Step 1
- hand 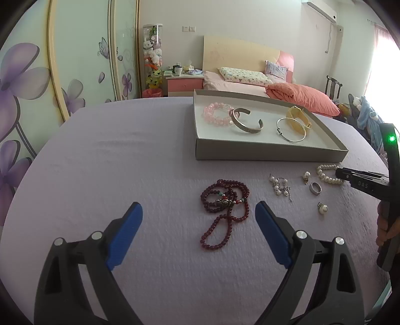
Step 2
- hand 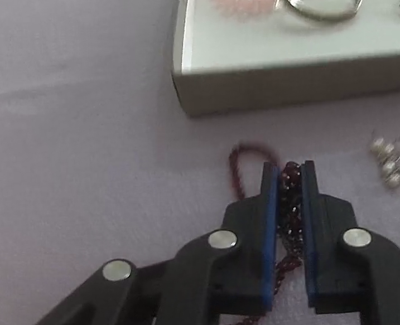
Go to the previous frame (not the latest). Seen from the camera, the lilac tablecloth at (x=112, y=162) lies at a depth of 197 mm.
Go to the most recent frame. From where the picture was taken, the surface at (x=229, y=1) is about 244 mm away.
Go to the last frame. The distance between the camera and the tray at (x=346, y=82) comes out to 172 mm.
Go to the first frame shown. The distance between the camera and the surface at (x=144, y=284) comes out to 96 mm.
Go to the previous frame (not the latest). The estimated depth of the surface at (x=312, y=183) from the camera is 186 mm.
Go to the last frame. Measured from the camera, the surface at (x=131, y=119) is 208 mm away.
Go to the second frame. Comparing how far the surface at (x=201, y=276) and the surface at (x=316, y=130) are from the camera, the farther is the surface at (x=316, y=130).
